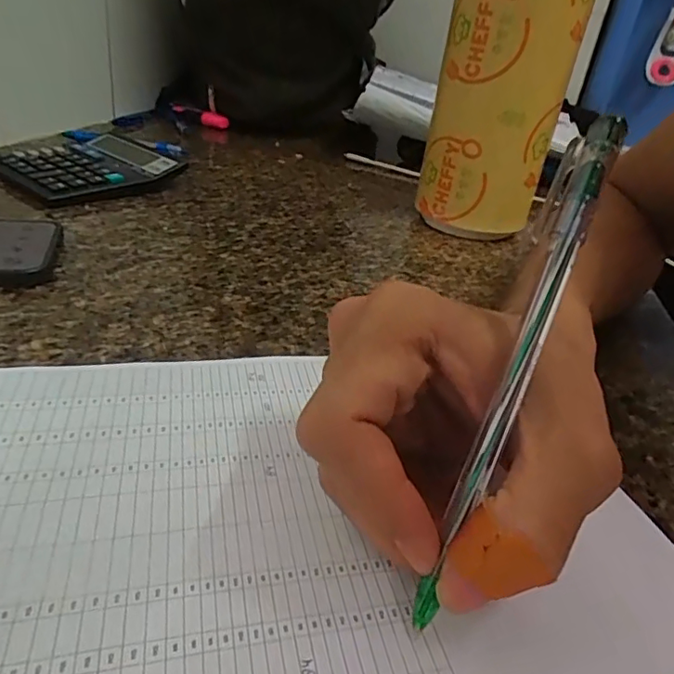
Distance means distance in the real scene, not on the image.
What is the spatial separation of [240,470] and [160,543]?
0.038m

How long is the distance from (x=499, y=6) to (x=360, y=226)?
189 mm

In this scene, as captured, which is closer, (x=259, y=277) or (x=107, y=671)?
(x=107, y=671)

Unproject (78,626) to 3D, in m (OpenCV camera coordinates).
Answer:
(-0.065, 0.073, 0.136)

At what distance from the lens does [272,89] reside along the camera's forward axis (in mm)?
705

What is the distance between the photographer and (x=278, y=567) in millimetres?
158

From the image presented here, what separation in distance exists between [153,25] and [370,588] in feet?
2.874

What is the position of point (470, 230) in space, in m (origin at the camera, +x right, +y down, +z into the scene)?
(0.116, -0.093, 0.469)

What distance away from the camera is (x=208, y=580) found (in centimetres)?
15.1

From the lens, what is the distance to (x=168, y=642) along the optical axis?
135 millimetres

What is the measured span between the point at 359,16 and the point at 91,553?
80.8 centimetres

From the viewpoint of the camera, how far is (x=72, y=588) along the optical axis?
144 millimetres

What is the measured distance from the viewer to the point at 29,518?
0.528 feet

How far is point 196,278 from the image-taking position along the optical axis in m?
0.338

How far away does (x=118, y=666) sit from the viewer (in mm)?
129

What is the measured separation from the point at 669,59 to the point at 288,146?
1.830 ft

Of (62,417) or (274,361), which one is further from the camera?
(274,361)

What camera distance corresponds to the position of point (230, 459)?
7.58 inches

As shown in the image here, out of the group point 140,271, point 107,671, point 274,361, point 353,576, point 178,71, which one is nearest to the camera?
point 107,671

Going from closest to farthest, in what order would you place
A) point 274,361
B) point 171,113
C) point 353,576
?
1. point 353,576
2. point 274,361
3. point 171,113

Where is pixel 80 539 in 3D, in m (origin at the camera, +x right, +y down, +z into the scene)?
(-0.075, 0.059, 0.158)

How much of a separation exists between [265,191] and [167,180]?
0.300ft

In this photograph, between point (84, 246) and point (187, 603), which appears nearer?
point (187, 603)
